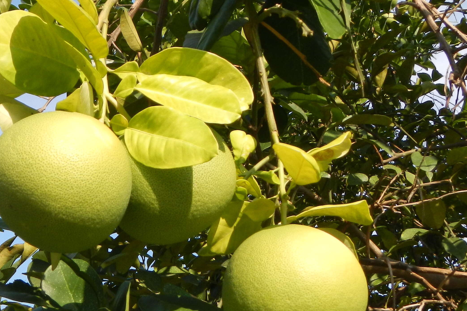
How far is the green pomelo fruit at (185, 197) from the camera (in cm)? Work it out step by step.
Edge pixels: (130, 191), (234, 191)
Actual span ≈ 12.7 cm
Span in the image = 234 − 130 = 104 px
Focal length ≈ 680 px
Depth = focal length × actual span ÷ span in the image = 680 × 12.7 ÷ 104 = 83.0 cm
